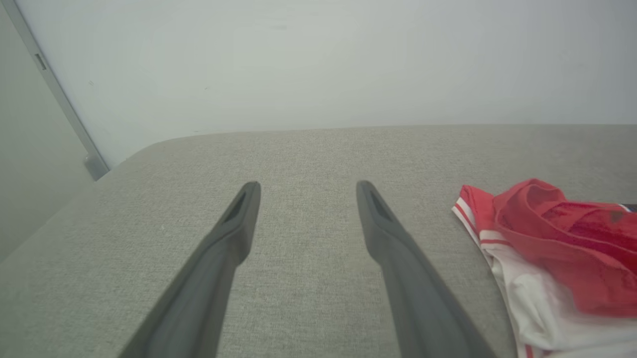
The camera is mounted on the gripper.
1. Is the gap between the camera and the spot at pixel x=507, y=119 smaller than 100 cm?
yes
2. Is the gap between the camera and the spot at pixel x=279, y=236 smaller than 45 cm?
yes
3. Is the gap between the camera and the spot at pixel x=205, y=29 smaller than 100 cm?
yes
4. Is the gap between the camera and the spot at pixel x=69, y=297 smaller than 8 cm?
no
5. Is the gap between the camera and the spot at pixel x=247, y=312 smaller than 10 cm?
no
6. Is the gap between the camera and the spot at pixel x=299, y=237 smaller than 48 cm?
yes
